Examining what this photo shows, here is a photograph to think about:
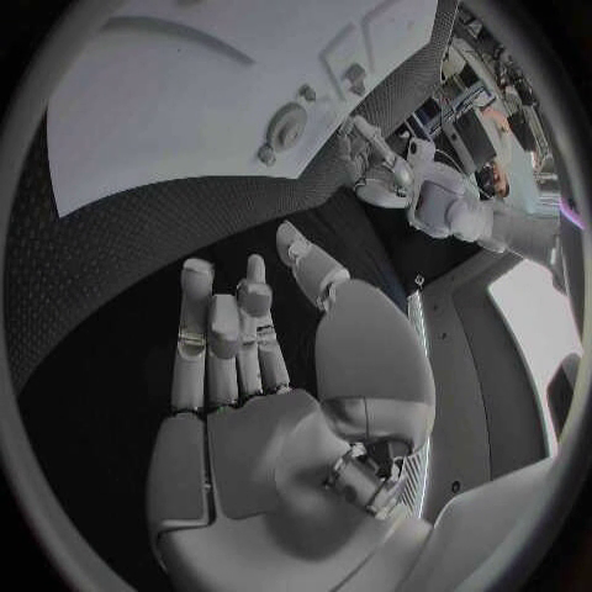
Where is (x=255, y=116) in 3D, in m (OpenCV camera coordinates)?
(-0.039, -0.156, 0.139)

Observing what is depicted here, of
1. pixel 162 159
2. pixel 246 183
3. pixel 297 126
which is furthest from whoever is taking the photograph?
pixel 246 183

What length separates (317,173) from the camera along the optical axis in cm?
41.8

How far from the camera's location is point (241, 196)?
0.26 m

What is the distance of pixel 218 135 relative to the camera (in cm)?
12.8

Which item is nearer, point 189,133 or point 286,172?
point 189,133

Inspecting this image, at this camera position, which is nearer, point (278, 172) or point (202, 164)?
point (202, 164)

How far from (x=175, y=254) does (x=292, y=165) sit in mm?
255

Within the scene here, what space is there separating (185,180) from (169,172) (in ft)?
0.10

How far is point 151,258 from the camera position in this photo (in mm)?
188

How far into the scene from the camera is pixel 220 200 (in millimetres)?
226

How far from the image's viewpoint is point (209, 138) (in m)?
0.12

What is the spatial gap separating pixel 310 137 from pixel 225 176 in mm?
162

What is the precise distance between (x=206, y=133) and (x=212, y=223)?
6.20 inches

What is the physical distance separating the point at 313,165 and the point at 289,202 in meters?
0.13

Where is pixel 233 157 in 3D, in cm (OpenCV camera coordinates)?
(-7.1, -13.6, 17.0)

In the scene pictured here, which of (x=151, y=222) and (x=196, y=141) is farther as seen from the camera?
(x=151, y=222)

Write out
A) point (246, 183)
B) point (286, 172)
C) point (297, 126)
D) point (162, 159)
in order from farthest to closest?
point (286, 172) → point (246, 183) → point (297, 126) → point (162, 159)

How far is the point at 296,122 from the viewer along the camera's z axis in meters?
0.17

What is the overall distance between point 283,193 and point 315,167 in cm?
9.9

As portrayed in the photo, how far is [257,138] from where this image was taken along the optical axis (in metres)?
0.17

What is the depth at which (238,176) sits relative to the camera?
0.703ft

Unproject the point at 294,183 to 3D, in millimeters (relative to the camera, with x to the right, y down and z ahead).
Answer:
(7, -221, 374)
